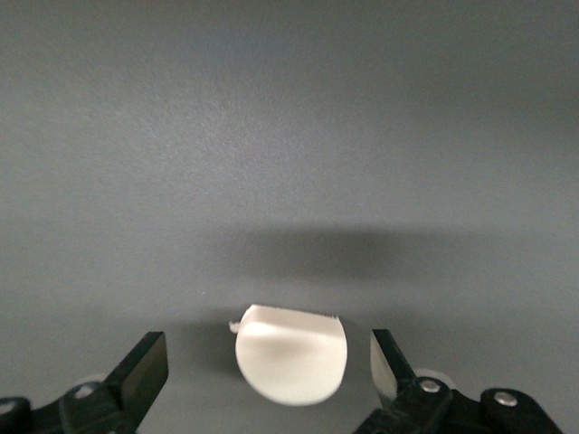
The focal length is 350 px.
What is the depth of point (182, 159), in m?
0.20
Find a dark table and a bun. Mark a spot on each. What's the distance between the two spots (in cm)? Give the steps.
Dark table: at (271, 136), depth: about 20.2 cm
Bun: at (291, 353), depth: about 19.0 cm
Gap across the image: about 12.2 cm
Depth gap = 20.2 - 19.0 = 1.2 cm
Straight-line distance = sqrt(gap across the image^2 + depth gap^2) = sqrt(12.2^2 + 1.2^2) = 12.3 cm
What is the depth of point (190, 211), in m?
0.20
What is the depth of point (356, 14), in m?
0.20
